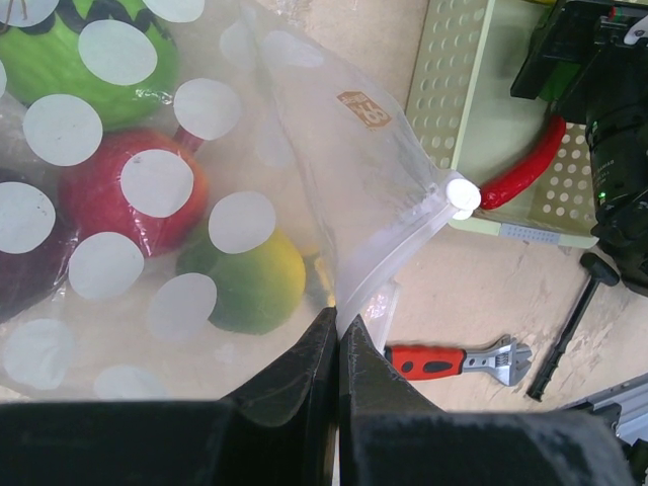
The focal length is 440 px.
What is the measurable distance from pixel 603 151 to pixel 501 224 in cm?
9.3

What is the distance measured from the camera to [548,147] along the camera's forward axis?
1.388 ft

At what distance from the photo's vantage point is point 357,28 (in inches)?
13.05

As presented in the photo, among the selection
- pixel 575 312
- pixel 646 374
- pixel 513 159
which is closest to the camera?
pixel 513 159

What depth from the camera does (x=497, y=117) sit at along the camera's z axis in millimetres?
411

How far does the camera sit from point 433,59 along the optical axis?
336mm

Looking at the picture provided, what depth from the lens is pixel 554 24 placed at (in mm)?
289

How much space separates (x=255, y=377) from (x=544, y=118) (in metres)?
0.454

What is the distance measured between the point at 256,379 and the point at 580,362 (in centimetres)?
65.5

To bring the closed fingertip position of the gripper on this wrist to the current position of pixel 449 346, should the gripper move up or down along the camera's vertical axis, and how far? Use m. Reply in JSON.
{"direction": "down", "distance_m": 0.088}

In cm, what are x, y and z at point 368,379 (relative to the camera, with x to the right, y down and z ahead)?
(0.9, 2.7, 8.5)

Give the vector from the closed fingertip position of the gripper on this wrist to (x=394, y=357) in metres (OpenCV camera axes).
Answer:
(0.062, 0.086, 0.268)

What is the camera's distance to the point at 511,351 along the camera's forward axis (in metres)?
0.496

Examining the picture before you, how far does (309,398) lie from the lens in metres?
0.075

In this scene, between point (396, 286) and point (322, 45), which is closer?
point (322, 45)

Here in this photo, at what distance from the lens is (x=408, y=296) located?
16.60 inches

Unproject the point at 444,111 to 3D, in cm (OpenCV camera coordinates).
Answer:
(9.0, -9.8, 31.8)

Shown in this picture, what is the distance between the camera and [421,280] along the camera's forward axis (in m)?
0.423

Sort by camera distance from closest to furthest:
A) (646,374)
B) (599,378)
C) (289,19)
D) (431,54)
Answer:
(289,19) < (431,54) < (599,378) < (646,374)

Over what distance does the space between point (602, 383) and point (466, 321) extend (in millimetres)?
357

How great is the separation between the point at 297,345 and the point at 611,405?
0.759m

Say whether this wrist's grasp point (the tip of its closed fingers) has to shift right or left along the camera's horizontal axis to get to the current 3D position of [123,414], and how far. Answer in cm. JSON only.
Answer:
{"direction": "left", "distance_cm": 2.1}

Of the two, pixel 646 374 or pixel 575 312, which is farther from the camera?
pixel 646 374

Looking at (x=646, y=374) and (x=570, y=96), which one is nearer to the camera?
(x=570, y=96)

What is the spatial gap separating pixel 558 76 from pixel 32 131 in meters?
0.354

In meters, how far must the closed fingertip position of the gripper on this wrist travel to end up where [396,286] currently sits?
0.252

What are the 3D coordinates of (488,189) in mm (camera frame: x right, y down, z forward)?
(158, -51, 407)
